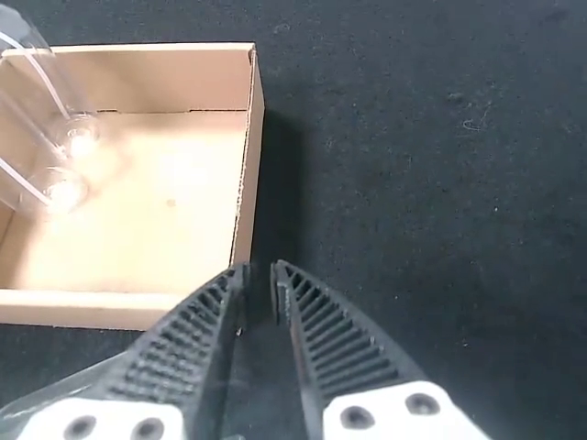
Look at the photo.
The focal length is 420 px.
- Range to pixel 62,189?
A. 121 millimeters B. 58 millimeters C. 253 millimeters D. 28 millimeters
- C
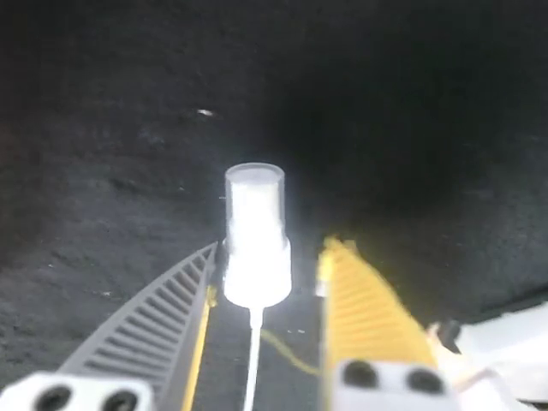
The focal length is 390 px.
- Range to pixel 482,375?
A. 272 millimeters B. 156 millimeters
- B
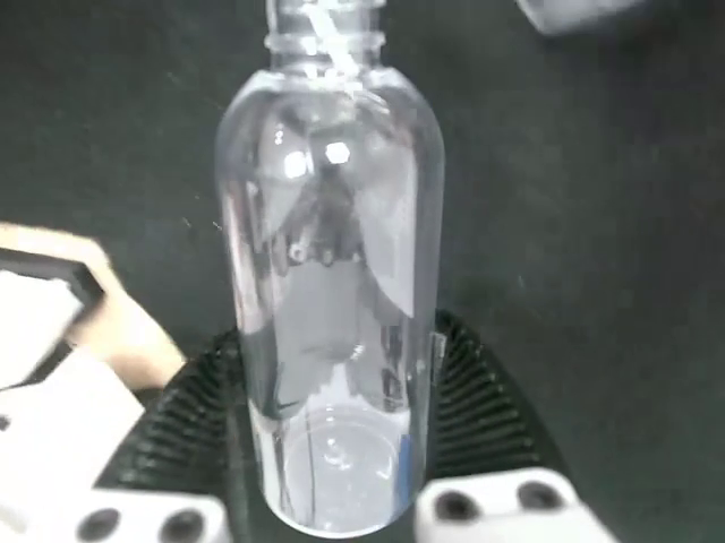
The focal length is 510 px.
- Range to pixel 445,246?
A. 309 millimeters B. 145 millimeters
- B
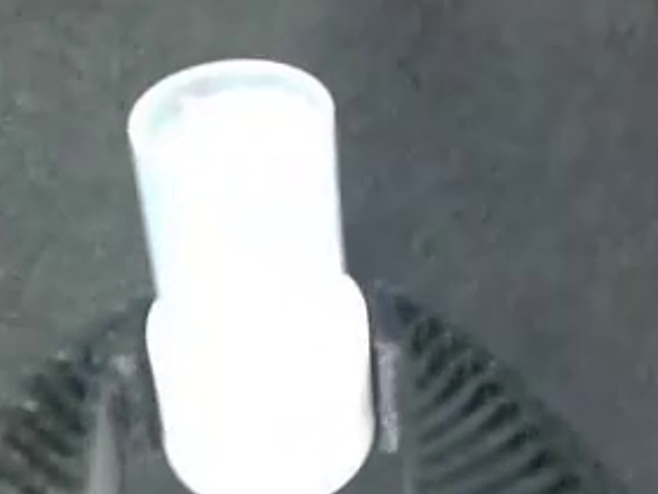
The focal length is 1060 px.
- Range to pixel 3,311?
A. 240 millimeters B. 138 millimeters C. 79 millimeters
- B
